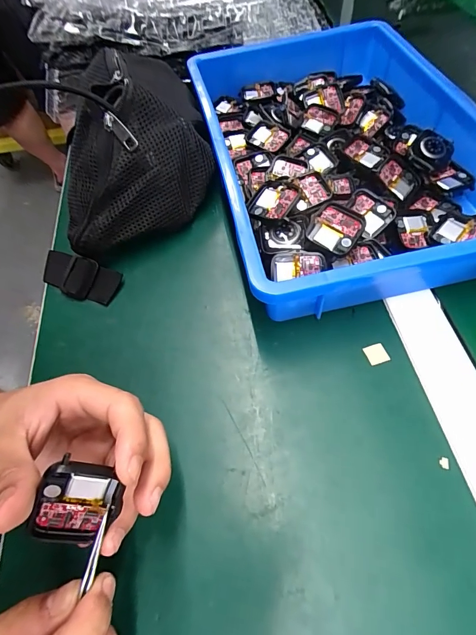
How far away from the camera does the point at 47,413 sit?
0.20 m

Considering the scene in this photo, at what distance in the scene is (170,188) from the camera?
0.34 meters

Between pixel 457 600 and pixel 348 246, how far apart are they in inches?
8.91

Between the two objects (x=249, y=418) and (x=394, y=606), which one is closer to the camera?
(x=394, y=606)

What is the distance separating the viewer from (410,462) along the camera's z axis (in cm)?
23.5

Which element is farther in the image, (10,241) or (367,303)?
(10,241)

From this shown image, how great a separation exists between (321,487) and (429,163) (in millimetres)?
312

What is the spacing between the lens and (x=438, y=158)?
0.34 metres

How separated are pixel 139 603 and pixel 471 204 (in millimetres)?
411

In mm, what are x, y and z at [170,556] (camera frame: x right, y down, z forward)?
(-41, 147, 220)

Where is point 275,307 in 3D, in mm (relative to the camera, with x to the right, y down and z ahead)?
(29, -8, 283)

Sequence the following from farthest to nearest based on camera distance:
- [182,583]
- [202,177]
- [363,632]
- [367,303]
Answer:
[202,177] → [367,303] → [182,583] → [363,632]

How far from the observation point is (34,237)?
1.39 meters

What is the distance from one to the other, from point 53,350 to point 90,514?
0.560ft

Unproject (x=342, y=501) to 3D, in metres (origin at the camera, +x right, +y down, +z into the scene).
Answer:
(0.066, 0.116, 0.226)

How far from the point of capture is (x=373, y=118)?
388mm

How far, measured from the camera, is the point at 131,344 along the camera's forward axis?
11.90 inches

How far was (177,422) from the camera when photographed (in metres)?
0.26

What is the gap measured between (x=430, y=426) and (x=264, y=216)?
0.654 ft

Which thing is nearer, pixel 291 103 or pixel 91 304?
pixel 91 304

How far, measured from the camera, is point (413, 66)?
1.266ft

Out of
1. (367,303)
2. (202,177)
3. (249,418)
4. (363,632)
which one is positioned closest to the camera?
(363,632)

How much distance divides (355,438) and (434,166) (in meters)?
0.27
